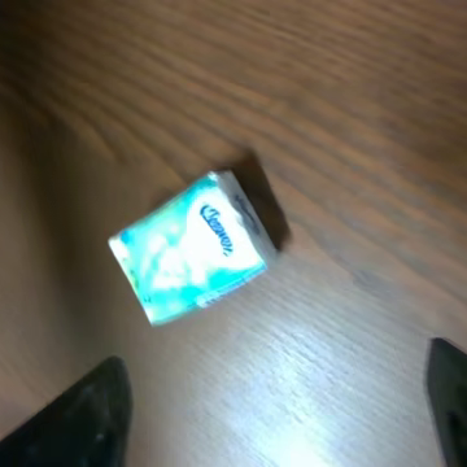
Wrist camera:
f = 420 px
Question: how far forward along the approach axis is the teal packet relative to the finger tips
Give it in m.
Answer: 0.114 m

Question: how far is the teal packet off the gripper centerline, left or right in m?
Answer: 0.035 m left

